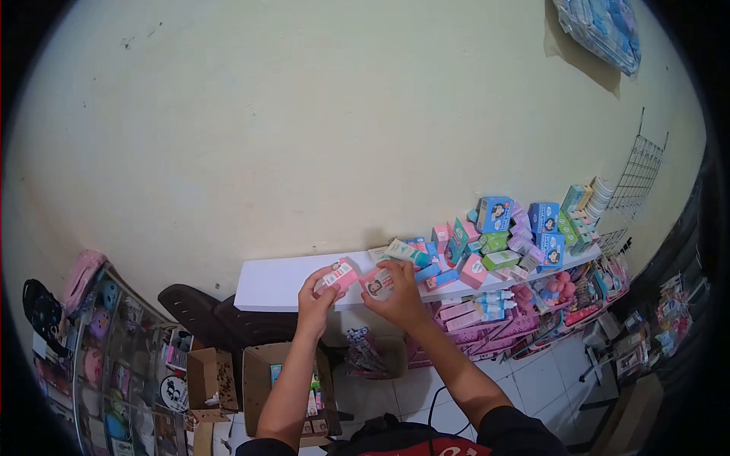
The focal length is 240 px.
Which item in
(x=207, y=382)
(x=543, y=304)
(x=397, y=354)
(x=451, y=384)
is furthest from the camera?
(x=397, y=354)

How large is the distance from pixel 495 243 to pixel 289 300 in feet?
1.892

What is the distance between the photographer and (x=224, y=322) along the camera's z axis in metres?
0.826

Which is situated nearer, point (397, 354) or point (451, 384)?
point (451, 384)

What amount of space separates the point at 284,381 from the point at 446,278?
1.362ft

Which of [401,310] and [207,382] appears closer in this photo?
[401,310]

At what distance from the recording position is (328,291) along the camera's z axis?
1.384ft

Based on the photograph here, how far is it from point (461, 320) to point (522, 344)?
0.976 metres

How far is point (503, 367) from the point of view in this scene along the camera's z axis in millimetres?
1111

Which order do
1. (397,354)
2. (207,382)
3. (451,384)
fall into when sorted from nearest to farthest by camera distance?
(451,384)
(207,382)
(397,354)

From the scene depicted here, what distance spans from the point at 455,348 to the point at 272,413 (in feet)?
1.172

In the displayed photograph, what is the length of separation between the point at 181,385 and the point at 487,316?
71.06 inches

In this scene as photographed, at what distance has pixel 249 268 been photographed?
2.013ft

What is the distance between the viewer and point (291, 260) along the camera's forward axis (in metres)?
0.657

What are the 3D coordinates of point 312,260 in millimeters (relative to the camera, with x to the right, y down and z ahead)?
(-139, 110, 668)

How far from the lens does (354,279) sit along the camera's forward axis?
46.5cm

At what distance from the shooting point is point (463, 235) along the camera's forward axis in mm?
463

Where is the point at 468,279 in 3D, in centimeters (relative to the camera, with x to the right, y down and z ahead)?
(25.5, 13.4, 49.8)

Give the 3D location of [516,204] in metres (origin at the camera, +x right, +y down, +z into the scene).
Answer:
(0.423, -0.049, 0.528)

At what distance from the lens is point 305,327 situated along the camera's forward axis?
1.315ft

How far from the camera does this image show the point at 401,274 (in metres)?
0.429

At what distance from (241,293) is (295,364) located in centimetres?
31.8

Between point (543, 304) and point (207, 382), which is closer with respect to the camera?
point (543, 304)
